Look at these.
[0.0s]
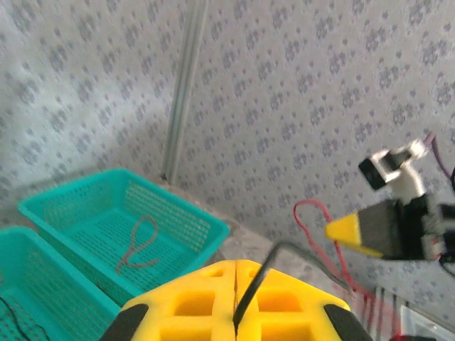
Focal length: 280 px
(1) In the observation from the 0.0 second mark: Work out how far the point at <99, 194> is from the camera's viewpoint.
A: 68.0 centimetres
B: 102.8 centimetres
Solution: A
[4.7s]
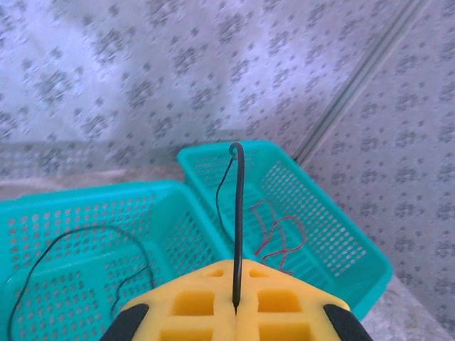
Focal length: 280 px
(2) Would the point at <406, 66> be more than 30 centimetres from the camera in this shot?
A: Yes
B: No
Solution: A
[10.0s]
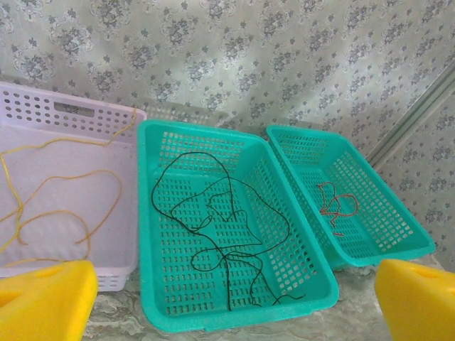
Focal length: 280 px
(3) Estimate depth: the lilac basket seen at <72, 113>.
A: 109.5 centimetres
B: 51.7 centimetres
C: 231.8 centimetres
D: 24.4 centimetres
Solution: B
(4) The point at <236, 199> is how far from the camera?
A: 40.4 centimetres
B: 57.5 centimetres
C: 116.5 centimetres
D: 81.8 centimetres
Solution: B
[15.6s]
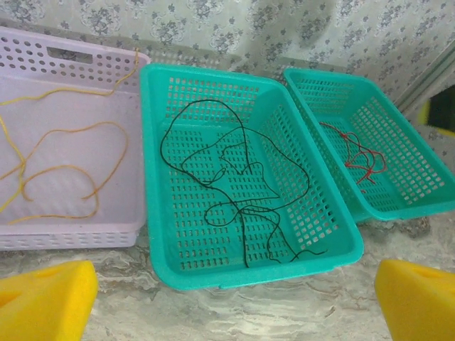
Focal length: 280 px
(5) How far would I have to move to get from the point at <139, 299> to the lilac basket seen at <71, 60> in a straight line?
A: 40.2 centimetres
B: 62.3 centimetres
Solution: A
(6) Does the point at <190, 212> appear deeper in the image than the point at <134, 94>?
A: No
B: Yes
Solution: A
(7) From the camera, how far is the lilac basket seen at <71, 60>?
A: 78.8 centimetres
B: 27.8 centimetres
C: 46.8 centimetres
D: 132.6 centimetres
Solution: C
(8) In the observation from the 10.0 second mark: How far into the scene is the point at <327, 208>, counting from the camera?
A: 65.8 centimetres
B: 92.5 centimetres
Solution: A
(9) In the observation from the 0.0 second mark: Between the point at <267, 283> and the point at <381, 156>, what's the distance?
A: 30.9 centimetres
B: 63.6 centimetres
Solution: A
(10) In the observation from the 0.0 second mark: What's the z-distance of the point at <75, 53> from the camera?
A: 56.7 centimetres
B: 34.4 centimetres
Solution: A
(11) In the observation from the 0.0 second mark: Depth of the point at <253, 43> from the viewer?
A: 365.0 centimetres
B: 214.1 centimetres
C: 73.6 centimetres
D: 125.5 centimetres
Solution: C
